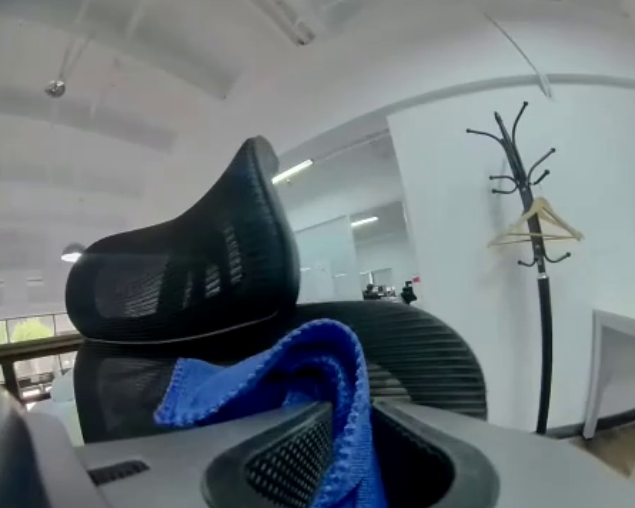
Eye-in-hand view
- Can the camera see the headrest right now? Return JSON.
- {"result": true}
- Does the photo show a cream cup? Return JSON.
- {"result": false}
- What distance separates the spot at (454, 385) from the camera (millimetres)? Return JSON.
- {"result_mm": 86}
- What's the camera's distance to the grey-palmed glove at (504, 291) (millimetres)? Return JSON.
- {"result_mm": null}
